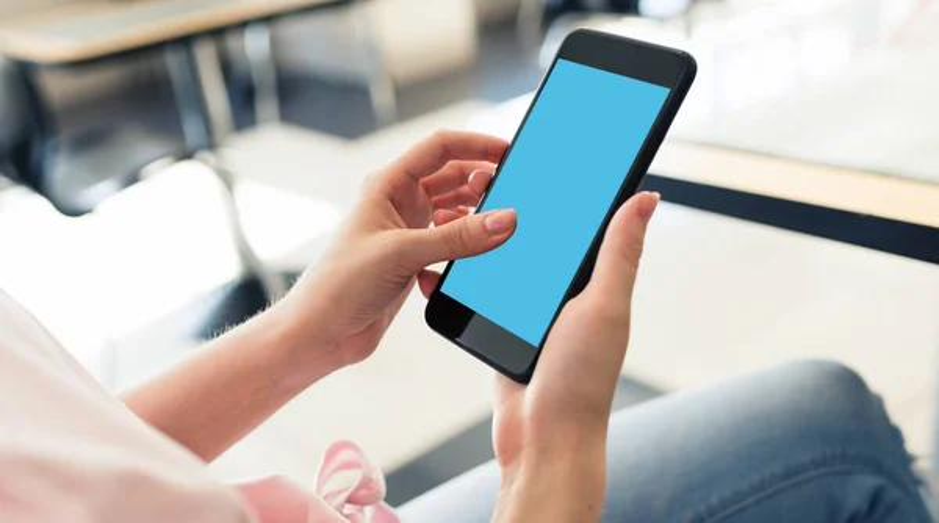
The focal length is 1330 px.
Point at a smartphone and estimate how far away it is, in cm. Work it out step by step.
Position in the image: (561, 193)
Edge pixels: (476, 356), (642, 43)
Size in pixels = √((642 − 476)² + (356 − 43)²) = 354 px
Actual size ≈ 14.5 cm
Distance = focal length × actual size ÷ size in pixels = 1330 × 14.5 ÷ 354 = 54.5 cm
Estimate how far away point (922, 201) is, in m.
0.546
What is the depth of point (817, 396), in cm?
58.0
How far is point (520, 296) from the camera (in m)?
0.543
